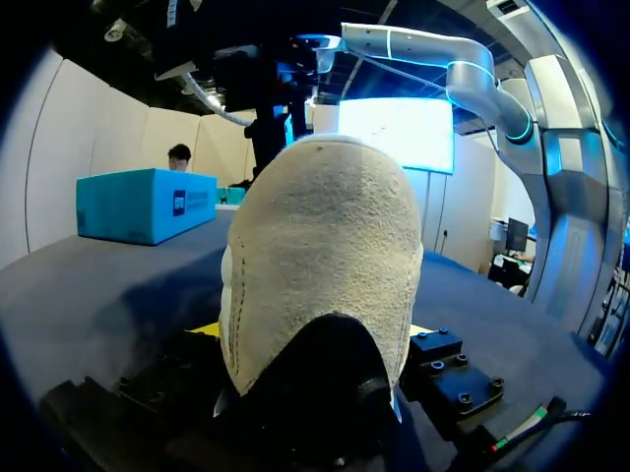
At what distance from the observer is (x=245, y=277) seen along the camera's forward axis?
7.3 centimetres

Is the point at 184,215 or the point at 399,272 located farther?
the point at 184,215

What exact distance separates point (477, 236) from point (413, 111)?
1863 millimetres

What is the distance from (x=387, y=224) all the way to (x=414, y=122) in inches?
70.68

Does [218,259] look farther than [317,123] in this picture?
No

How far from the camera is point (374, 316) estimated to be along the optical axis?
0.222ft

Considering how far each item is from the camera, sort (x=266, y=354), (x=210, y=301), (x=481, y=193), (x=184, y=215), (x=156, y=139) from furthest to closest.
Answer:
(x=481, y=193), (x=156, y=139), (x=184, y=215), (x=210, y=301), (x=266, y=354)

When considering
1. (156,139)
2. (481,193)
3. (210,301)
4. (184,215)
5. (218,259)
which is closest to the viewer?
(210,301)

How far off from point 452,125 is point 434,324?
1724 mm

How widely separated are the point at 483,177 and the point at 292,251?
9.968 feet

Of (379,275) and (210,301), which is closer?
(379,275)

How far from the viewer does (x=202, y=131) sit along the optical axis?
2270mm

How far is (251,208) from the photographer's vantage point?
79 mm

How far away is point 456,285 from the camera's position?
0.892 ft

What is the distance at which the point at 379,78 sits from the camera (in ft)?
9.056

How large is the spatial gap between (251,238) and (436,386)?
0.294 feet

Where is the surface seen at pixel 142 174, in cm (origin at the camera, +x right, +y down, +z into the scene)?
(-30.1, -11.7, 26.1)

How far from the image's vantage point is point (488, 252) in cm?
214.8

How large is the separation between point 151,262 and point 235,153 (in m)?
2.461

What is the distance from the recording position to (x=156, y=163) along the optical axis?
1.862m

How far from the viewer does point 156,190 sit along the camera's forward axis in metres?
0.283

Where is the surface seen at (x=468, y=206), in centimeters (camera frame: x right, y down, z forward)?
(194.8, -42.6, 207.0)

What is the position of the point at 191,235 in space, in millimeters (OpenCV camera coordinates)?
(-267, -12, 401)
